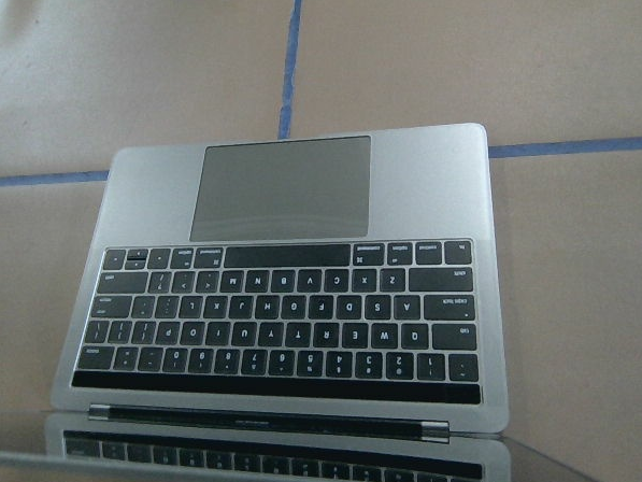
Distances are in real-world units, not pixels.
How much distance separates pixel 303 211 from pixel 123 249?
0.146 meters

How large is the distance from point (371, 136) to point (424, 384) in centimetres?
18.7

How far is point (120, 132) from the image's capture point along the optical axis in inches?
17.76

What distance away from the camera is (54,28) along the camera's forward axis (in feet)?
1.758

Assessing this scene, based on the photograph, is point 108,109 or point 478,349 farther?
point 108,109

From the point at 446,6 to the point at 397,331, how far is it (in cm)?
28.9

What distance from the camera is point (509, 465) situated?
0.262 metres

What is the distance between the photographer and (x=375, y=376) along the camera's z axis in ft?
1.007

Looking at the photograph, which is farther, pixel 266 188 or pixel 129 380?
pixel 266 188

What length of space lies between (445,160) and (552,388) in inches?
6.52

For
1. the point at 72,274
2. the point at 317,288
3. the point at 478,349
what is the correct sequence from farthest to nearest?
the point at 72,274
the point at 317,288
the point at 478,349

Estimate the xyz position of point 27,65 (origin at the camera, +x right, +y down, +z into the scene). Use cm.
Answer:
(-30.7, -18.4, 52.0)

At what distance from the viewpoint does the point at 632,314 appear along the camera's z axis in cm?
29.7

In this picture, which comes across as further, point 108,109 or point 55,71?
point 55,71

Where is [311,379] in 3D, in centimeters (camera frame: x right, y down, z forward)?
(-0.6, 8.7, 31.5)

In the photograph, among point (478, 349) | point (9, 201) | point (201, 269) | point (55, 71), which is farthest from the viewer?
point (55, 71)

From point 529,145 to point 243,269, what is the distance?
0.737 feet

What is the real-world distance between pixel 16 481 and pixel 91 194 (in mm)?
223

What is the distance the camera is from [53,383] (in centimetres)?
36.4

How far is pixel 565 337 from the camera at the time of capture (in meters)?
0.300

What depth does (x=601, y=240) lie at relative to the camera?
31.9 centimetres

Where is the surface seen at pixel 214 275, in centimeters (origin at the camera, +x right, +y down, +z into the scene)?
(-7.7, 2.5, 36.1)

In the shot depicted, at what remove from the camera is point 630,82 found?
36.0 centimetres
